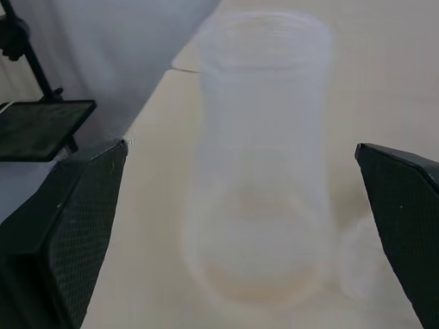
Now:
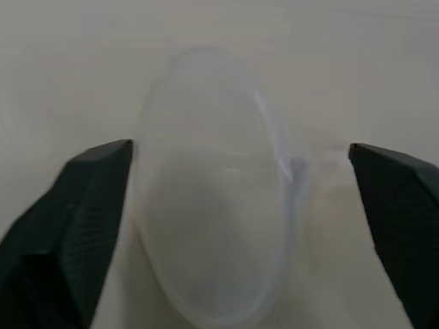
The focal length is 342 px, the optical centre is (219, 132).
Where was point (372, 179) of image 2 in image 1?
on the gripper
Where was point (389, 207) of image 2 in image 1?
on the gripper
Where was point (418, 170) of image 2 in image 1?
on the gripper
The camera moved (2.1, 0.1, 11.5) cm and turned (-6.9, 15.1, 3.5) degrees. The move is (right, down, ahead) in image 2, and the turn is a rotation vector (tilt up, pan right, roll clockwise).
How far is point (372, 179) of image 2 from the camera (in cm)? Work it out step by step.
Match in image 1: it moves with the camera, so can't triangulate
Depth by eye ≈ 8.8 cm
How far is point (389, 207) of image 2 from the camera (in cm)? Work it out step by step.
Match in image 1: it moves with the camera, so can't triangulate
Depth by eye ≈ 7.8 cm
